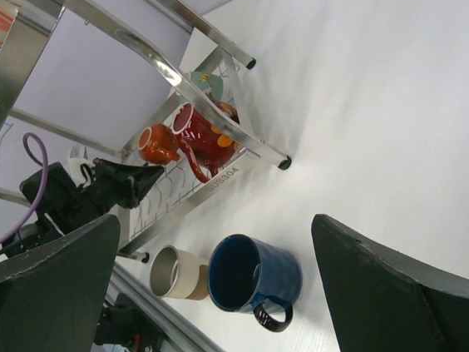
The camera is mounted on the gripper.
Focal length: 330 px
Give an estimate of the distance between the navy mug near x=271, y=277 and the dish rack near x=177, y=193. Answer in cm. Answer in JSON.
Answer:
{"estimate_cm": 36.3}
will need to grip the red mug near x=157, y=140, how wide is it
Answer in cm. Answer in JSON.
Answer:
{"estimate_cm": 5.9}
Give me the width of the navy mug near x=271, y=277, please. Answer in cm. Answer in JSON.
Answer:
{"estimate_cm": 11.4}
